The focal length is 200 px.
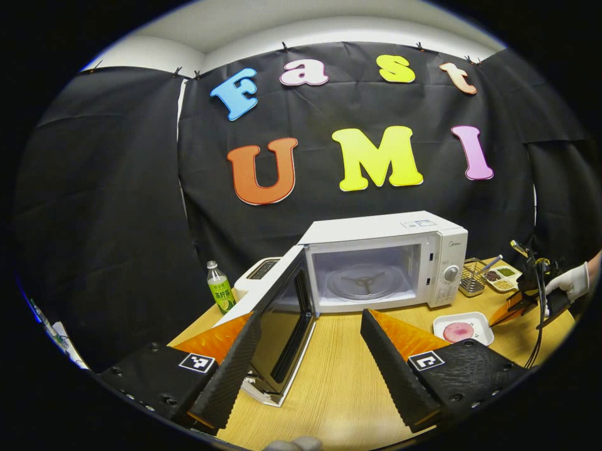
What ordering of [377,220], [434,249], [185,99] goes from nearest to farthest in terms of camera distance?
[434,249] → [377,220] → [185,99]

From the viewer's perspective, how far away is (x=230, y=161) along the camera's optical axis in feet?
2.511

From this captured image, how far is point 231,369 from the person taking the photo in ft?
0.230

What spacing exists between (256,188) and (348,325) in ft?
2.090

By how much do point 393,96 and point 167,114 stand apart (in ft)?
3.327

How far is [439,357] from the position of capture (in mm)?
55

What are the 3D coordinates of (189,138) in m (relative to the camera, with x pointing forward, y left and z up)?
(0.723, 0.514, 0.445)

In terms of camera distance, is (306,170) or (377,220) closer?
(377,220)

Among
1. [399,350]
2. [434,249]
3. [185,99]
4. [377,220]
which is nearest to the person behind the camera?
[399,350]

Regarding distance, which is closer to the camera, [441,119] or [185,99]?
[441,119]

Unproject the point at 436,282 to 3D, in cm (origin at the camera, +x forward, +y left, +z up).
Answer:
(37.4, -31.4, -15.2)

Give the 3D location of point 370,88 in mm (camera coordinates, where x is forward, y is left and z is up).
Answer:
(645, -290, 690)

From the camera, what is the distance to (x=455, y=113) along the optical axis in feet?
1.862

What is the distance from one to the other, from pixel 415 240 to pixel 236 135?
2.629 feet

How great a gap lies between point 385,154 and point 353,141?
14.2 centimetres

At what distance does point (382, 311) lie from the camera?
0.446 meters

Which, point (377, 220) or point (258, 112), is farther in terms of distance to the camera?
point (258, 112)

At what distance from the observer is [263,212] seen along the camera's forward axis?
0.786 meters

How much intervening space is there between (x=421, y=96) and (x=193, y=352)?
3.577 ft

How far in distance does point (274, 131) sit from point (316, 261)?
0.626m

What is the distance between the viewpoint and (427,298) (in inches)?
15.98

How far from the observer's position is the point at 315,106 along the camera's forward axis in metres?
0.703

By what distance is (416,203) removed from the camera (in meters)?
0.696
